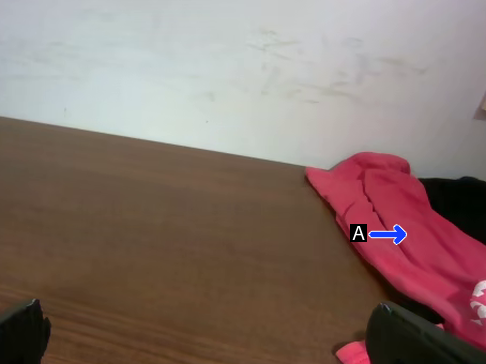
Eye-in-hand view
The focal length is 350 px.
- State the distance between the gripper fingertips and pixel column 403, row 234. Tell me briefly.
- Close to 422 millimeters.
